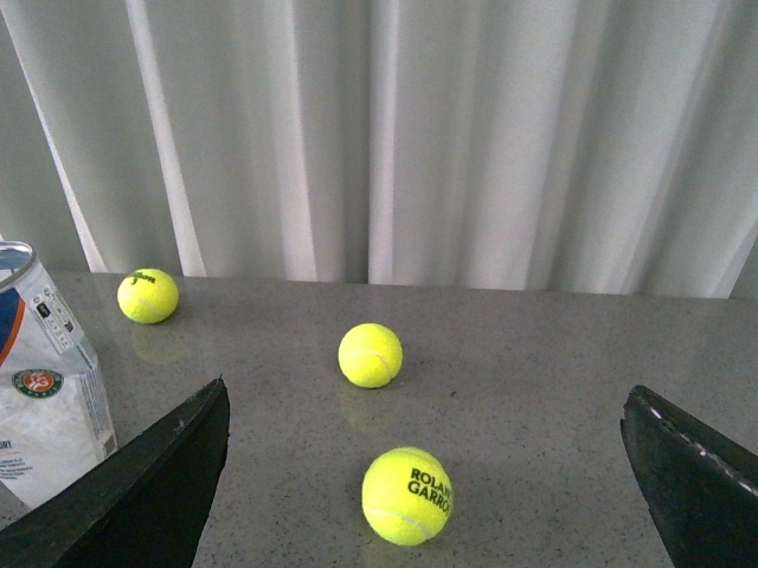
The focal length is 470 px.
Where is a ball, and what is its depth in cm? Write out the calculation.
Position in the image: (406, 491)
Edge pixels: (385, 453), (427, 539)
Size in the image = √((427 − 385)² + (539 − 453)²) = 96 px
Actual size ≈ 6.6 cm
Distance from the camera = focal length × actual size / size in the image = 470 × 6.6 / 96 = 32.3 cm
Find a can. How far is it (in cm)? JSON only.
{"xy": [56, 425], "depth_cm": 31.9}
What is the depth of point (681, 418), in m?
0.085
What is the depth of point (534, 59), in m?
0.542
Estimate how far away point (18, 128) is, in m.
0.631
